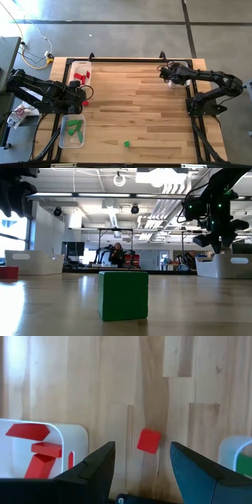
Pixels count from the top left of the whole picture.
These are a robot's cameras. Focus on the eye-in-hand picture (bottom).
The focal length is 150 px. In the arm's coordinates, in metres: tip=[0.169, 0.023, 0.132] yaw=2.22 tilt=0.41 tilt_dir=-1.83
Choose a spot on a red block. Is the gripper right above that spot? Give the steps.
Red block: at (147, 440)
Where the gripper would land: (160, 432)
Gap right in the picture ≈ -0.018 m
Gap up in the picture ≈ -0.012 m
Picture right, in the arm's axes = (cos(yaw), sin(yaw)) = (cos(2.22), sin(2.22)) = (-0.605, 0.797)
Picture up, in the arm's axes = (-sin(yaw), cos(yaw)) = (-0.797, -0.605)
Move = gap right * picture right + gap up * picture up = -0.018 * (-0.605, 0.797) + (-0.012) * (-0.797, -0.605) = (0.020, -0.007) m
Goal = tip + move = (0.169, 0.023) + (0.020, -0.007) = (0.189, 0.016) m
Distance to move = sqrt(0.020^2 + (-0.007)^2) = 0.021 m
Lined up (within 0.02 m)? 0.021 >= 0.02, so no
